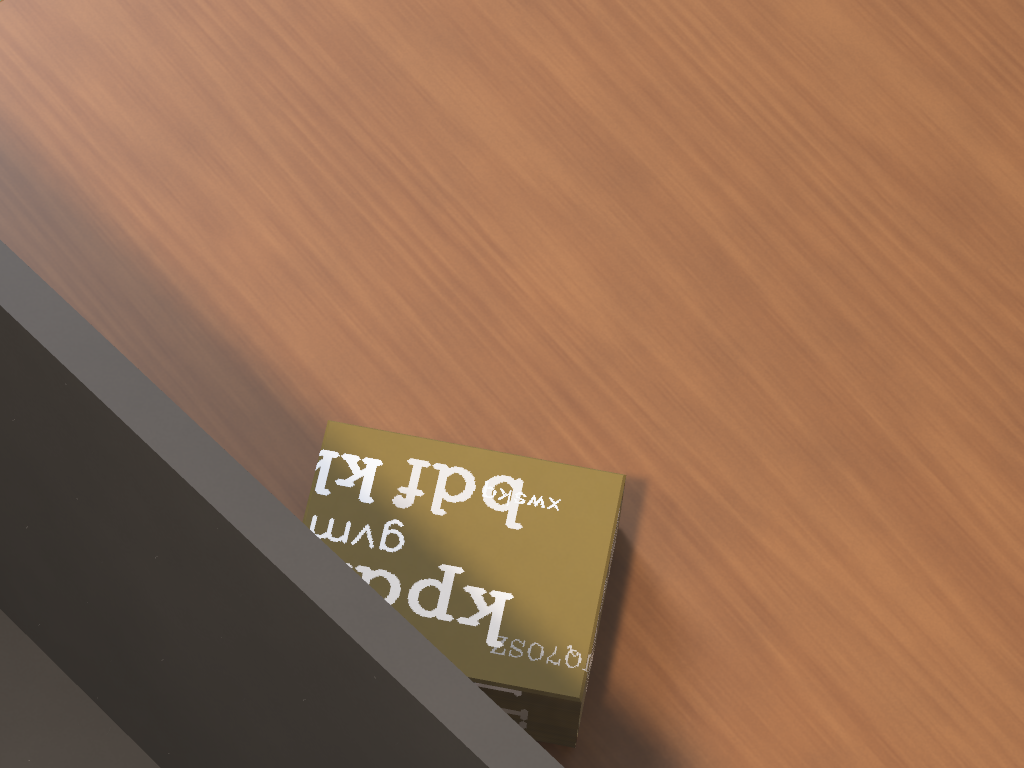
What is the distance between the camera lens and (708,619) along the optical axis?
3.295ft

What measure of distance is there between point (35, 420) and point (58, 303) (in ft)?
0.135

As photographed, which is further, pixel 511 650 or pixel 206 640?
pixel 511 650

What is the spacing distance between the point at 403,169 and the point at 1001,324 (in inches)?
7.03

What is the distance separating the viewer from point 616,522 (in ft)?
3.240

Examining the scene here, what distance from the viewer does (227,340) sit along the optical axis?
1.045m

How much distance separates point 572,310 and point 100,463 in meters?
0.230

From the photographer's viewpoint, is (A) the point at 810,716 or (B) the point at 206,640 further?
(A) the point at 810,716

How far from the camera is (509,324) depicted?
1.052 meters

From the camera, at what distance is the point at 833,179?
3.559 ft

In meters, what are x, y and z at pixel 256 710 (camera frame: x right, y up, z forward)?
(-0.061, -0.078, 0.882)

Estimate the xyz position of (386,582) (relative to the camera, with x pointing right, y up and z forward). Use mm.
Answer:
(-33, -52, 974)

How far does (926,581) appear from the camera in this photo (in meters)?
1.014

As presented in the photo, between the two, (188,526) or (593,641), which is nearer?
(188,526)

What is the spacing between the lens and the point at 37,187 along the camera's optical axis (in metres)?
1.069

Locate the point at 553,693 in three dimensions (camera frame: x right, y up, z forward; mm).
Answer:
(11, -80, 959)

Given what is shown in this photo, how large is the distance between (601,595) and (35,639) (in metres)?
0.151

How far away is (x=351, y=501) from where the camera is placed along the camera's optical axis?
986mm

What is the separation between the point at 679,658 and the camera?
99.7cm

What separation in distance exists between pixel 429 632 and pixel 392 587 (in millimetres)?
16

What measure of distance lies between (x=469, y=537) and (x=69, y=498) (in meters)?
0.132
